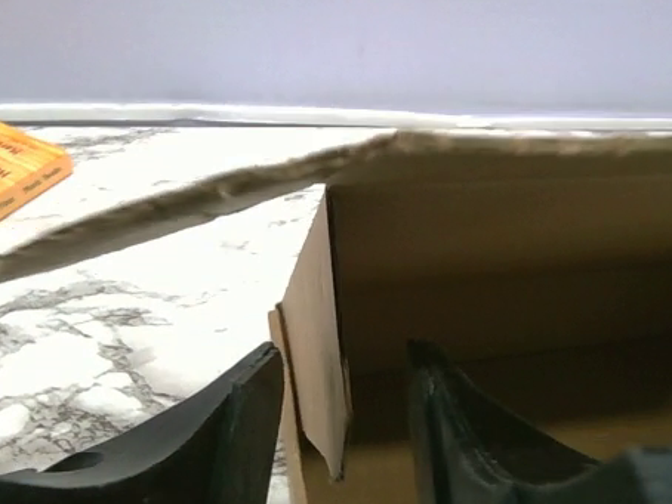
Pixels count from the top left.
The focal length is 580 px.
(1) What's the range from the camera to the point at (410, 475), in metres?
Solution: Roughly 0.278 m.
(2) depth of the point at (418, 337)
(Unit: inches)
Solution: Around 11.7 in.
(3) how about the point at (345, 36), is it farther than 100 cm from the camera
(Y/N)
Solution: N
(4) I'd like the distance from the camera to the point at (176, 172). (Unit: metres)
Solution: Depth: 0.462 m.
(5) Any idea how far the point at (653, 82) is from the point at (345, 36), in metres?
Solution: Somewhere around 0.314 m.
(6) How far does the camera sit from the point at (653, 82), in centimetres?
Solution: I'd say 56.8 cm.
